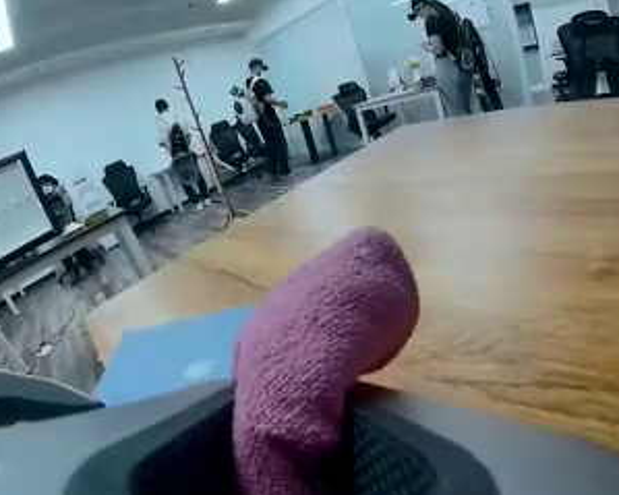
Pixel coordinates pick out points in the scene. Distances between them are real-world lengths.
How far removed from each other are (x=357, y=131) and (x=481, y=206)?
4035mm

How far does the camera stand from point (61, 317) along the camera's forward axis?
237.7 cm

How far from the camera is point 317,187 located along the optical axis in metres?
0.62

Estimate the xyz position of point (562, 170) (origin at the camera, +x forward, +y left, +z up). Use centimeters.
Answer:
(33.8, -32.6, 9.3)

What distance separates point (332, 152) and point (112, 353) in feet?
16.35

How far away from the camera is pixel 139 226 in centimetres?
450.5

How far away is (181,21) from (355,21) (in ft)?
8.99

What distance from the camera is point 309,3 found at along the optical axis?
13.354 feet

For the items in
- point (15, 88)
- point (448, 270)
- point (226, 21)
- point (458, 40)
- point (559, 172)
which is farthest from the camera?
point (226, 21)

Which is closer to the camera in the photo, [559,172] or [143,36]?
[559,172]

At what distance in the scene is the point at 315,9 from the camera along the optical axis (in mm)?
4056

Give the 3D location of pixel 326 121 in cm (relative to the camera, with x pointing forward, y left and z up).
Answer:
(471.1, -27.8, 199.2)

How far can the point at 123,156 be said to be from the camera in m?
4.21

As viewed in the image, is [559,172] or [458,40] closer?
[559,172]

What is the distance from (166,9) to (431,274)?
564.2 centimetres

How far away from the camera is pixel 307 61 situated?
470.1 centimetres

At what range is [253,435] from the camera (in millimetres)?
73

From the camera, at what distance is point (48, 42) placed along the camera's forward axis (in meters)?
2.95

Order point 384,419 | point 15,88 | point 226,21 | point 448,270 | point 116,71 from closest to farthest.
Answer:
point 384,419
point 448,270
point 15,88
point 116,71
point 226,21

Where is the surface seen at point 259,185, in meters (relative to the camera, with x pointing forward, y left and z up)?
(4.542, 0.736, 0.923)

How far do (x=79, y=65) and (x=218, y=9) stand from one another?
8.121ft

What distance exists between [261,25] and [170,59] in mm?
1771

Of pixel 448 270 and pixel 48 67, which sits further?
pixel 48 67
